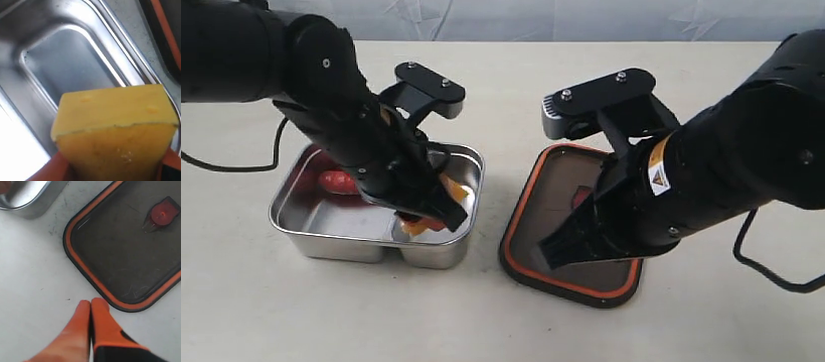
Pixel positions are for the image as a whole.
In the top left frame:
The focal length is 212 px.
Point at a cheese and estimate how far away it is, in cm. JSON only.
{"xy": [117, 125], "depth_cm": 7.8}
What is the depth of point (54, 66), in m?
0.189
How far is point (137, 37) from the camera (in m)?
0.194
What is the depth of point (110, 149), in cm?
8.4
